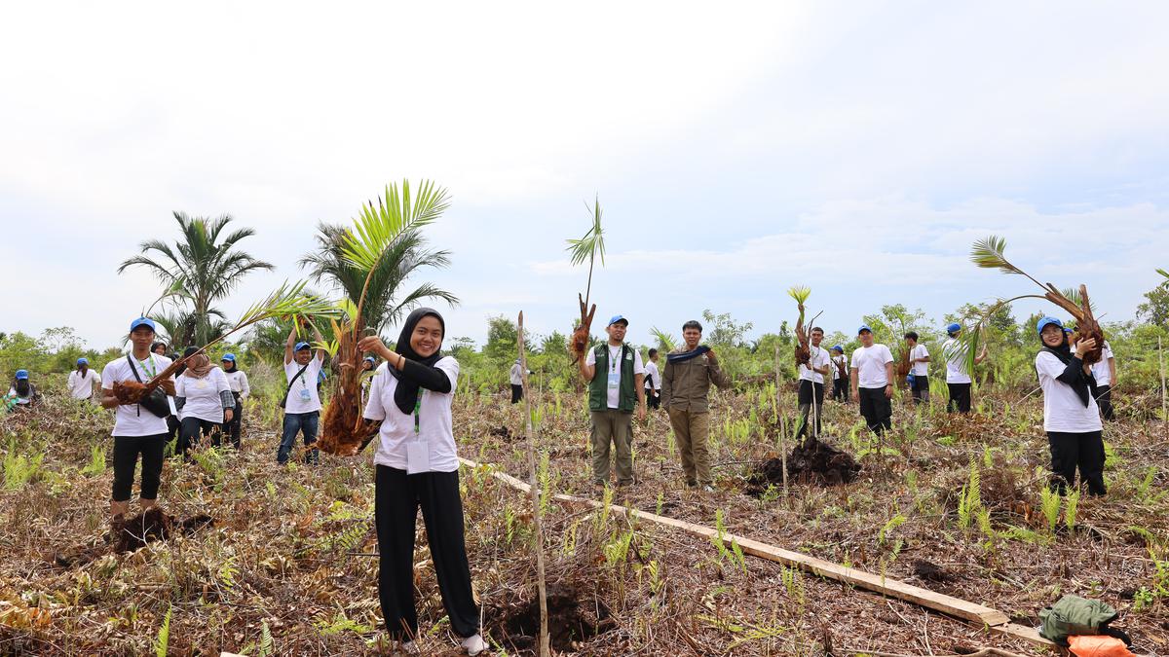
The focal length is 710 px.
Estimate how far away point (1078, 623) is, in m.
2.94
